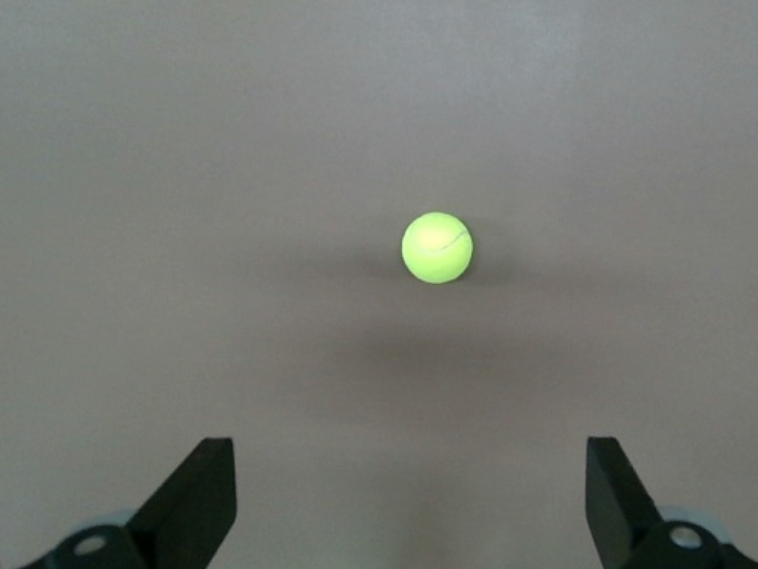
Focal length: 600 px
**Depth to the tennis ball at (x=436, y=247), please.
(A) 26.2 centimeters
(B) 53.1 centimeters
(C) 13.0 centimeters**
(B) 53.1 centimeters

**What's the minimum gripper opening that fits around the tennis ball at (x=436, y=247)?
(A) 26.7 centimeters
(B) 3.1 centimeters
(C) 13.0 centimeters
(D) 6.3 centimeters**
(D) 6.3 centimeters

